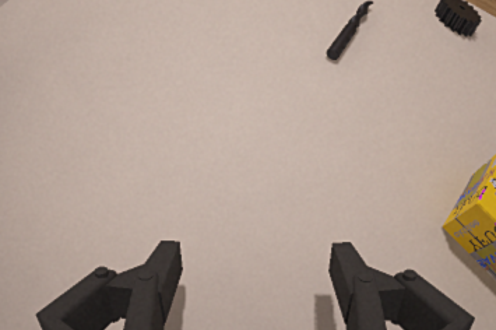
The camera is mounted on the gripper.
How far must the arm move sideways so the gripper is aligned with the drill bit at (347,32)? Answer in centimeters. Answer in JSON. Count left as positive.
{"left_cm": -6.3}
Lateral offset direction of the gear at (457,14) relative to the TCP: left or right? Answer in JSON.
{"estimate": "right"}
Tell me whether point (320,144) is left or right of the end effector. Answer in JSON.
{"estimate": "right"}
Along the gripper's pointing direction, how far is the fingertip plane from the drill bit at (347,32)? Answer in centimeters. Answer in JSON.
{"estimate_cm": 13.2}
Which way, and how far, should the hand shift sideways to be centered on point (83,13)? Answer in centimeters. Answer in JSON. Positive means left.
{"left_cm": 13.2}
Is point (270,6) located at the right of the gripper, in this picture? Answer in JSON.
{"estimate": true}
